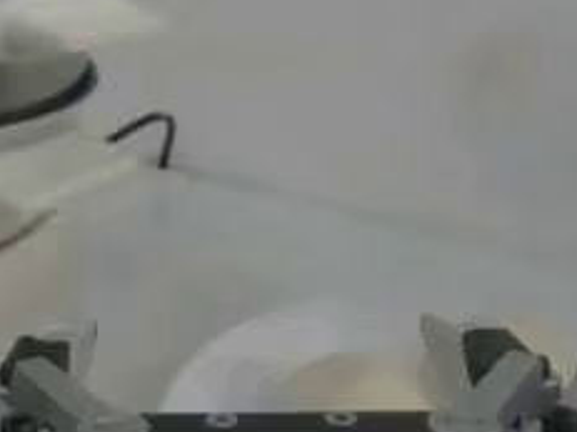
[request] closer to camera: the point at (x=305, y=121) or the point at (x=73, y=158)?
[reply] point at (x=73, y=158)
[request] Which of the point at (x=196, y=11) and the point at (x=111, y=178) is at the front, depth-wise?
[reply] point at (x=111, y=178)
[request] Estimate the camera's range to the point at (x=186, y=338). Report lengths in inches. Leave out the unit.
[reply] 18.8
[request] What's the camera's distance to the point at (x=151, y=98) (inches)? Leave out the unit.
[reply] 27.7
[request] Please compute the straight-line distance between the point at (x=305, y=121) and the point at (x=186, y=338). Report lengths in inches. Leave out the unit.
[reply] 10.5
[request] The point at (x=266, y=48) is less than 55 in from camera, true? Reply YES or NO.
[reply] YES
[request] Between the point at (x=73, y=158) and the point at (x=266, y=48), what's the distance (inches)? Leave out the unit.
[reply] 14.5
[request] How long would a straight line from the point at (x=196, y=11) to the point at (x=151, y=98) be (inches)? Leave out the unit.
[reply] 3.4
